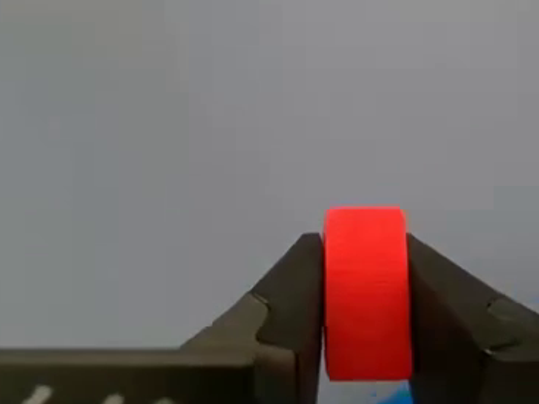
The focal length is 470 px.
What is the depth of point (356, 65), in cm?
29.4
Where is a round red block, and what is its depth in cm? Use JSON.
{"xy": [363, 292], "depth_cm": 9.2}
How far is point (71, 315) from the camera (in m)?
0.256
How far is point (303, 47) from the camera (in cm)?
30.6
